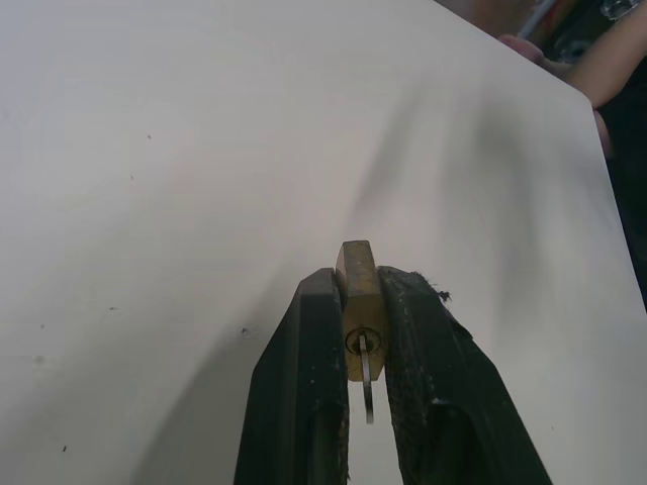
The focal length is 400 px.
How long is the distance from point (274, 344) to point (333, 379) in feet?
0.05

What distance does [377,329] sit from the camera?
0.283 feet

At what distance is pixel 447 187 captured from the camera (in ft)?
0.77

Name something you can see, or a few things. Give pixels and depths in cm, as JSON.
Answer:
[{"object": "thin silvery key", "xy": [365, 388], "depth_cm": 8.5}, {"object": "small golden-brass rectangular padlock", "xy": [359, 303], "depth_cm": 8.4}]

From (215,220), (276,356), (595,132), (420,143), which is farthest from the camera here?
(595,132)

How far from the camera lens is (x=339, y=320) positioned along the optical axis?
7.3 cm

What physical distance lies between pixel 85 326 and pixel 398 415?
0.304ft

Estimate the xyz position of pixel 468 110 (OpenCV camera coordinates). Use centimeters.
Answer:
(11.3, -10.5, 31.0)

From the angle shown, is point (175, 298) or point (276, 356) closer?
point (276, 356)

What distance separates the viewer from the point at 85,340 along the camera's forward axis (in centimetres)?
11.3

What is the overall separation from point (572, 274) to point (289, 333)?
21.7 centimetres

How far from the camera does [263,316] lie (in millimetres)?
139

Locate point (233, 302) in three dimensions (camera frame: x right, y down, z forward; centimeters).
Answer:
(-3.1, 2.0, 13.7)

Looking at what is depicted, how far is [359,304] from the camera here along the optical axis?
0.275 ft

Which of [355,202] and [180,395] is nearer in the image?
[180,395]

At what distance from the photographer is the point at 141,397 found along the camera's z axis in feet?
0.36

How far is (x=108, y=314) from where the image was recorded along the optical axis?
0.391 feet

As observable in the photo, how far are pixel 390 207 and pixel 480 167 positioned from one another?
0.10 meters
